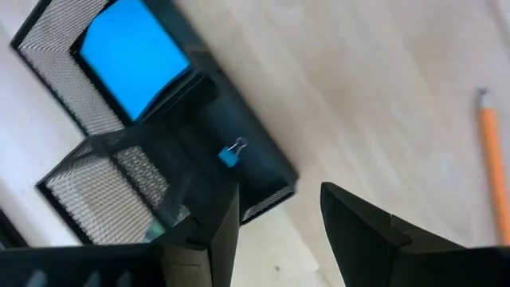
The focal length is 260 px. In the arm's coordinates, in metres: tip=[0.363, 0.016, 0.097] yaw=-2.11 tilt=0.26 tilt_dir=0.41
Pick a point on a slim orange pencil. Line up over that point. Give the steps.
Slim orange pencil: pixel (491, 139)
Where the gripper would land: (297, 144)
Offset right in the picture ~ 0.132 m
Offset up in the picture ~ 0.009 m
Picture right, in the arm's axes = (cos(yaw), sin(yaw)) = (cos(-2.11), sin(-2.11)) = (-0.513, -0.858)
Picture up, in the arm's axes = (-sin(yaw), cos(yaw)) = (0.858, -0.513)
Move = offset right * picture right + offset up * picture up = 0.132 * (-0.513, -0.858) + 0.009 * (0.858, -0.513) = (-0.060, -0.118) m
New position = tip + move = (0.363, 0.016) + (-0.060, -0.118) = (0.303, -0.102) m
Length of the move = sqrt((-0.060)**2 + (-0.118)**2) = 0.132 m
Lined up already (within 0.02 m)? 0.132 >= 0.02, so no
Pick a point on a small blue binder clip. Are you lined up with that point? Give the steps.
Small blue binder clip: pixel (229, 154)
Where the gripper would land: (297, 144)
Offset right in the picture ~ -0.056 m
Offset up in the picture ~ -0.009 m
Picture right, in the arm's axes = (cos(yaw), sin(yaw)) = (cos(-2.11), sin(-2.11)) = (-0.513, -0.858)
Picture up, in the arm's axes = (-sin(yaw), cos(yaw)) = (0.858, -0.513)
Move = offset right * picture right + offset up * picture up = -0.056 * (-0.513, -0.858) + (-0.009) * (0.858, -0.513) = (0.021, 0.053) m
New position = tip + move = (0.363, 0.016) + (0.021, 0.053) = (0.384, 0.069) m
Length of the move = sqrt(0.021**2 + 0.053**2) = 0.057 m
Lined up (within 0.02 m)? 0.057 >= 0.02, so no
